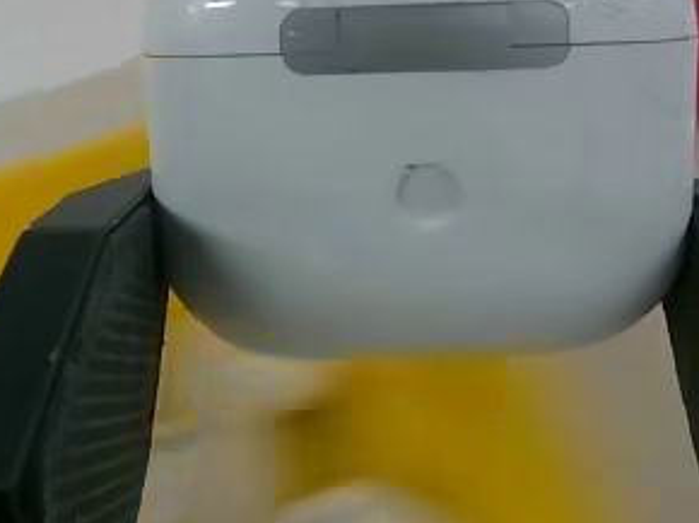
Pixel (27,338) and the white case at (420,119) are 39 mm apart.
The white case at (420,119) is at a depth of 86 mm.
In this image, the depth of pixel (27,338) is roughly 68 mm.
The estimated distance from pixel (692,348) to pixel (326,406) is 170 mm.
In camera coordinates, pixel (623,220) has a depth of 88 mm.
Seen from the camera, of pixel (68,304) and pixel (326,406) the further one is pixel (326,406).
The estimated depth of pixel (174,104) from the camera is 88 mm.
